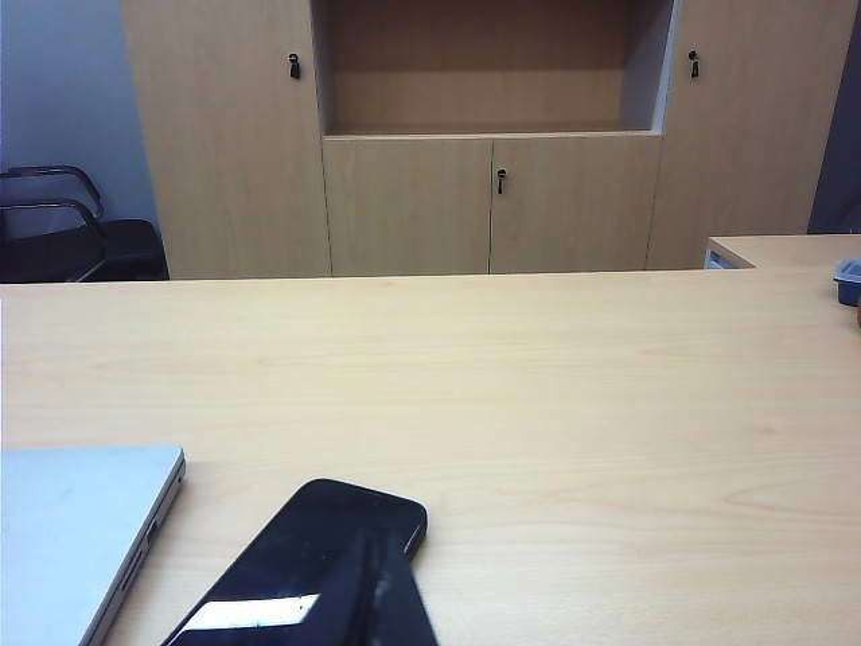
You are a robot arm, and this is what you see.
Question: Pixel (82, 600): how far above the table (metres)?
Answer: 0.021 metres

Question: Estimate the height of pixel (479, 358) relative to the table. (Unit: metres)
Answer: 0.000 metres

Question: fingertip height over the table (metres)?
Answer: 0.174 metres

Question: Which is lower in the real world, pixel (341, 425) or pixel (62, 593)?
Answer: Pixel (341, 425)

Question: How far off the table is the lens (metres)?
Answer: 0.247 metres

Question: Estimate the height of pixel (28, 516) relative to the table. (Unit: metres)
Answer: 0.021 metres

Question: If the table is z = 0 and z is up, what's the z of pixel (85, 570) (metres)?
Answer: 0.021 metres

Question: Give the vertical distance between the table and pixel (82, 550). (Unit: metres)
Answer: 0.021 metres

